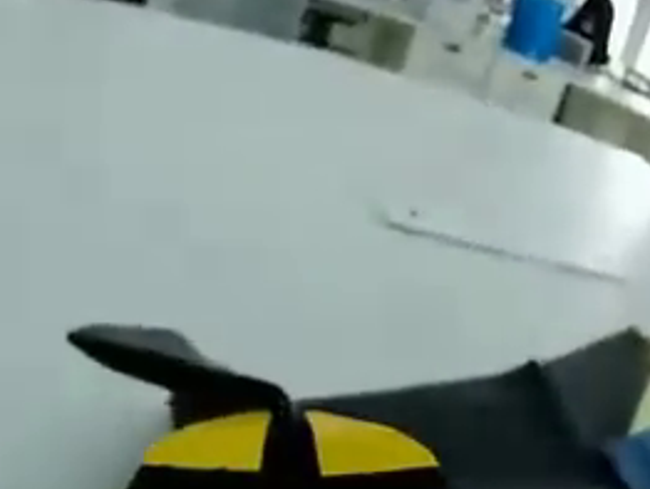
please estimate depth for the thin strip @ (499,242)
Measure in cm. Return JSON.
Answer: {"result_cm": 46.1}
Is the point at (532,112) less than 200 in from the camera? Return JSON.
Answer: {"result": true}
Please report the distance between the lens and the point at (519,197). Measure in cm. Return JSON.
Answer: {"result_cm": 57.8}
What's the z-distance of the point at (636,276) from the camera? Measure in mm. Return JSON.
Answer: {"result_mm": 492}
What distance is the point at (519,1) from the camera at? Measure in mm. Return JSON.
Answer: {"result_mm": 2385}
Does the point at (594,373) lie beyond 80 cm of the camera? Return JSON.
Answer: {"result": false}
